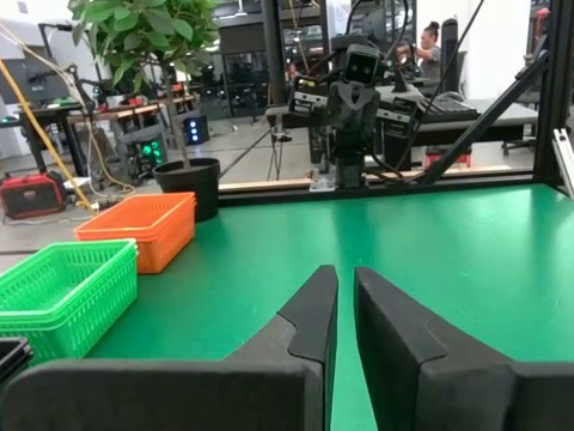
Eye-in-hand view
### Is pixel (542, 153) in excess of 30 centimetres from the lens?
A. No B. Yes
B.

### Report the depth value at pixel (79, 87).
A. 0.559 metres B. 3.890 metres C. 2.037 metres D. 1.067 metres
B.

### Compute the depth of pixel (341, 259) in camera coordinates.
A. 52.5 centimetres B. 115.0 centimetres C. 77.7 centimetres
A.

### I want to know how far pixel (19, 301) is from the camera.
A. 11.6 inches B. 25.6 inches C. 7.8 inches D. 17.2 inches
D.

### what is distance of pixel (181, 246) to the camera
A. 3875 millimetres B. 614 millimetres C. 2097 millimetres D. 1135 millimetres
B.

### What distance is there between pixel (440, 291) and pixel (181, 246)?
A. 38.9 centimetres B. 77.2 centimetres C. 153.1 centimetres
A.

